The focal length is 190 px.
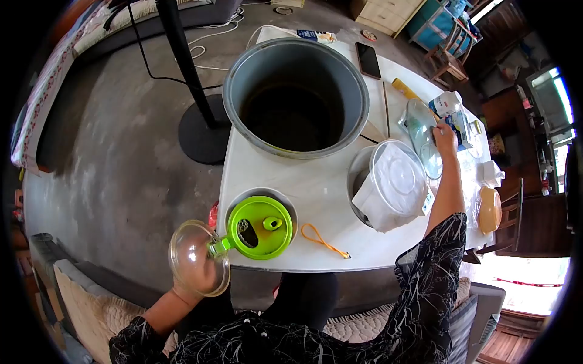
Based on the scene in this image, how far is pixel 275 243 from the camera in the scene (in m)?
0.221

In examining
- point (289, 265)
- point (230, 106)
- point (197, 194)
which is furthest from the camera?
point (197, 194)

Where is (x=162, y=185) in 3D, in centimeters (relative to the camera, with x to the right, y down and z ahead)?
(-64.6, -0.2, 75.3)

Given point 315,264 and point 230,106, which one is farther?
point 315,264

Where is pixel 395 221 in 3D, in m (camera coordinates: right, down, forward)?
(0.184, 0.065, 0.297)

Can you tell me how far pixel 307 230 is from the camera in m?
0.382

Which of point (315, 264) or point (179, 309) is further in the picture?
point (315, 264)

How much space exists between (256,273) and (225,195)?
0.537 meters

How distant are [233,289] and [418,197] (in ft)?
2.676

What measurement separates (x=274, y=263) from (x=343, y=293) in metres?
0.649

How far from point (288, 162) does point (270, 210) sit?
19.3 cm

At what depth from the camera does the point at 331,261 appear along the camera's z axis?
0.387 metres

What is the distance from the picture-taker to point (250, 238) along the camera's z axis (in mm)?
264

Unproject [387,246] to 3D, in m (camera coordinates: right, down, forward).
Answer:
(0.246, 0.160, 0.426)

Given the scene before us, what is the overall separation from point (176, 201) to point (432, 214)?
0.939 metres

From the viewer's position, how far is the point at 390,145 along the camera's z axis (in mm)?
314

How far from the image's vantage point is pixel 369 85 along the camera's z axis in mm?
480

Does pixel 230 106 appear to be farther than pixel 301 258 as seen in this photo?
No

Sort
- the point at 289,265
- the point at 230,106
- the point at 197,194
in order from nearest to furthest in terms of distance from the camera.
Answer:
the point at 230,106
the point at 289,265
the point at 197,194

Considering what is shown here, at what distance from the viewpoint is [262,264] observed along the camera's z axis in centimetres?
36.6

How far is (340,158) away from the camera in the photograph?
16.72 inches

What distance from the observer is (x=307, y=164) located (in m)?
0.405

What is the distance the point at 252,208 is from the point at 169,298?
0.269 metres
